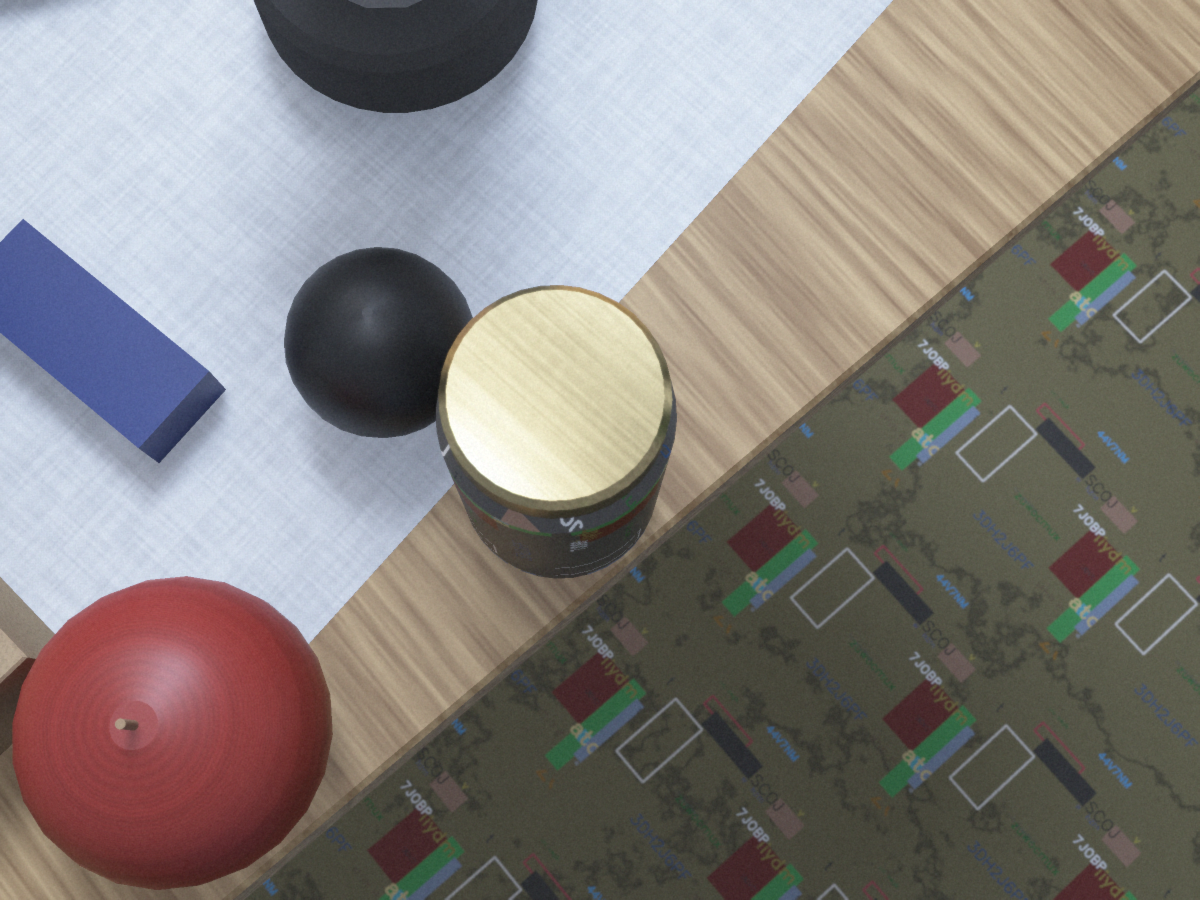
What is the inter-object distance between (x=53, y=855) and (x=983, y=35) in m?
0.396

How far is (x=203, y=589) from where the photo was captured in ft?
1.204

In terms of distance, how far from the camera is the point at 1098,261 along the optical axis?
1.363 meters

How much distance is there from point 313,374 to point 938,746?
0.991 meters

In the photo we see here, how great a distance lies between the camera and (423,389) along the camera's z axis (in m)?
0.392

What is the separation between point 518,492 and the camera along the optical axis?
321mm

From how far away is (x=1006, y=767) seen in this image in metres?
1.251

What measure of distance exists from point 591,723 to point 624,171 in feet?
2.846

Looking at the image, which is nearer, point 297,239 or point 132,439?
point 132,439

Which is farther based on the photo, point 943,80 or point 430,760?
point 430,760

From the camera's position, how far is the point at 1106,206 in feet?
4.516

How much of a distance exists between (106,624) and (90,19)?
0.740 ft

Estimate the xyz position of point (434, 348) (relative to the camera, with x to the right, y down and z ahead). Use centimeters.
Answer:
(-4.7, -2.9, 39.0)

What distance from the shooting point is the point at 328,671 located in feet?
1.371

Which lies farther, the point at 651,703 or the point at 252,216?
the point at 651,703

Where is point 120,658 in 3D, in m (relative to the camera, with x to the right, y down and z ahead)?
(-0.120, 0.052, 0.345)

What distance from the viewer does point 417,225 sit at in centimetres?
45.1
